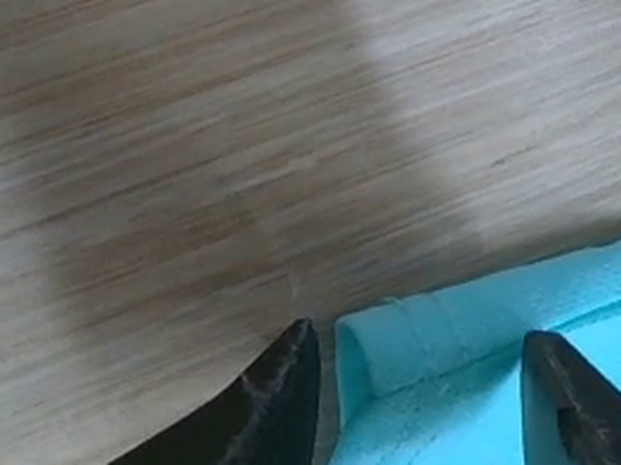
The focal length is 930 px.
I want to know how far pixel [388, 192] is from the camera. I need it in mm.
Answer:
About 148 mm
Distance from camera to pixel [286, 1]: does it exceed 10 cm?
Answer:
Yes
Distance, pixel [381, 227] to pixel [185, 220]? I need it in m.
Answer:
About 0.031 m
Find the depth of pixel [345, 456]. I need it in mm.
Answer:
About 161 mm
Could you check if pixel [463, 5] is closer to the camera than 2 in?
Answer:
No
